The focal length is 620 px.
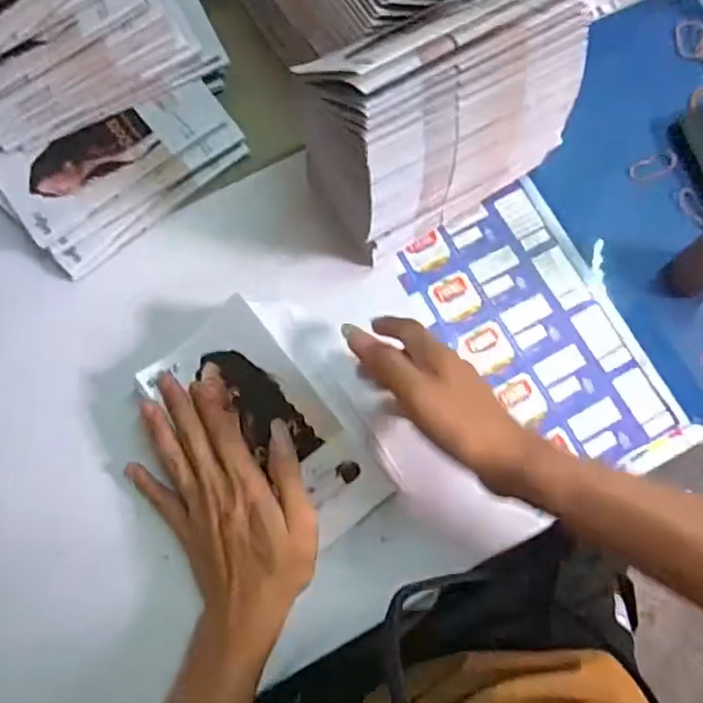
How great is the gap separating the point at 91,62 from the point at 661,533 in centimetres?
50.1

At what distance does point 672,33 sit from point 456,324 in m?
0.36

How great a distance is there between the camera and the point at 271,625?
40.3cm

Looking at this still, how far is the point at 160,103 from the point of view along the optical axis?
510 millimetres

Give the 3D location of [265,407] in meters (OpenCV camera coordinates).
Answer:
(-0.060, 0.039, 0.443)

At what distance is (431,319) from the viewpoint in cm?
49.3

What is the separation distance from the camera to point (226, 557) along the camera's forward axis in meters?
0.41

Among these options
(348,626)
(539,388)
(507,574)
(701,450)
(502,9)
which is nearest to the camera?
(502,9)

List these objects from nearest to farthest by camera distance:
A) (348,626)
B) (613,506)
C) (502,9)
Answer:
1. (613,506)
2. (502,9)
3. (348,626)

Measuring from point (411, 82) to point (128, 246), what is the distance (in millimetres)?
266

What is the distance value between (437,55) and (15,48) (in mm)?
329

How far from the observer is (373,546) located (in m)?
0.45

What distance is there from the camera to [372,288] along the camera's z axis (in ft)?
1.63

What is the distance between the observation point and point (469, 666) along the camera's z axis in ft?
1.72

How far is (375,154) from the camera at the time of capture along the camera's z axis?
0.38m

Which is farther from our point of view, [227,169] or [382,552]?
[227,169]

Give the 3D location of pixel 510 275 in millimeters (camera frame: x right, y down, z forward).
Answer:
(131, -63, 507)

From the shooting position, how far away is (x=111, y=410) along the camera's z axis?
1.545 ft

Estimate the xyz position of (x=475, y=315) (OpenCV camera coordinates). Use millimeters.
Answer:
(101, -29, 500)

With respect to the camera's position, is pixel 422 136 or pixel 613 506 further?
pixel 422 136

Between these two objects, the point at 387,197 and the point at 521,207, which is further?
the point at 521,207

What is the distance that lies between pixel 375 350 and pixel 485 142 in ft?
0.57

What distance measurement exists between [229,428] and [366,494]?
0.349 ft
